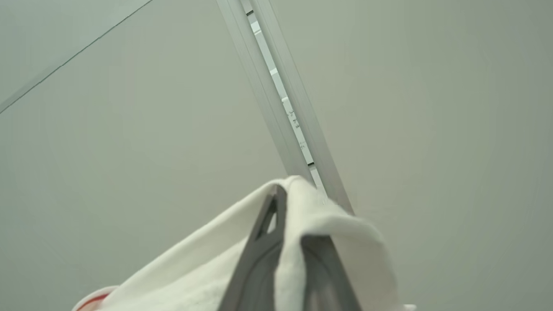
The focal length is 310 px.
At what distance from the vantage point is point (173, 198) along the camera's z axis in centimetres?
52.9

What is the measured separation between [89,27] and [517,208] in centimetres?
73.8

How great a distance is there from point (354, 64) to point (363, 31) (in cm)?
4.7

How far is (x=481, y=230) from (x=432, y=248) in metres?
0.068

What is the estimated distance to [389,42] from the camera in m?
0.429

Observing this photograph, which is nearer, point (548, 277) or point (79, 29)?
point (548, 277)

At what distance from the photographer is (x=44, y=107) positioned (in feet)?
1.910

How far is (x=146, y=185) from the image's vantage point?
1.774ft

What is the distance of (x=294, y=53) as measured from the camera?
46.3 cm

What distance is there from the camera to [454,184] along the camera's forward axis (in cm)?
41.1

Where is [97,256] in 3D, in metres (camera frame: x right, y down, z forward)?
(-0.344, 0.193, 0.570)

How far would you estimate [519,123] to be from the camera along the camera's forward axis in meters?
0.397

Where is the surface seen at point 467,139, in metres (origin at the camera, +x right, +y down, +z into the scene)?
(0.257, -0.021, 0.407)

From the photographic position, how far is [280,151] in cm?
47.6

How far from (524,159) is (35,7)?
859 mm

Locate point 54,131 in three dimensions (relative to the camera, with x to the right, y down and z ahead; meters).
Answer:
(-0.426, -0.047, 0.579)

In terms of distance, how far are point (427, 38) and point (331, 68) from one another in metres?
0.134

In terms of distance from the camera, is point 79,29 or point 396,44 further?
point 79,29

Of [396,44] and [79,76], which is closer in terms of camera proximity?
[396,44]

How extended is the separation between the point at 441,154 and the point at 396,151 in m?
0.059

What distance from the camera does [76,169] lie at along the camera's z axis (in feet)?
1.876
